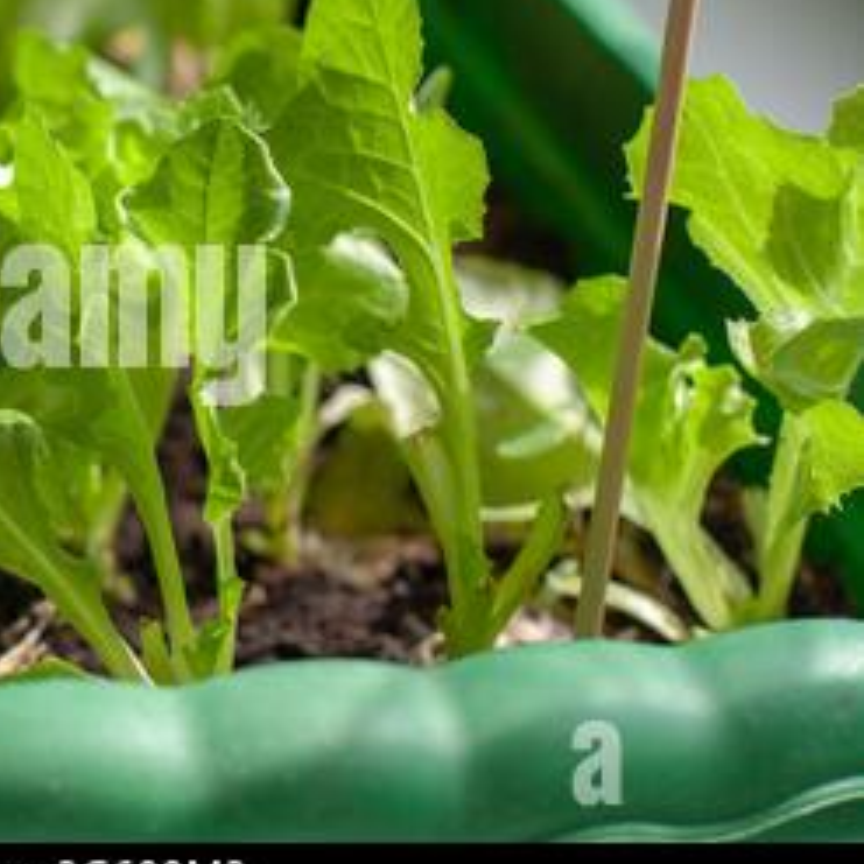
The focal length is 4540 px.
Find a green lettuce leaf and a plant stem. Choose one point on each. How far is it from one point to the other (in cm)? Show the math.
Green lettuce leaf: pixel (666, 438), depth ≈ 63.0 cm
Plant stem: pixel (159, 526), depth ≈ 61.0 cm
Offset across the image ≈ 7.2 cm
Depth offset = 63.0 − 61.0 = 2.0 cm
Total distance = √(offset across the image² + depth offset²) = √(7.2² + 2.0²) = 7.5 cm
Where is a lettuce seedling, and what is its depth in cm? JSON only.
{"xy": [393, 253], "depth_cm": 65.5}
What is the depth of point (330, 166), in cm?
60.7
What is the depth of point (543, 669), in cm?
54.8
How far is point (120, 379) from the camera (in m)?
0.601
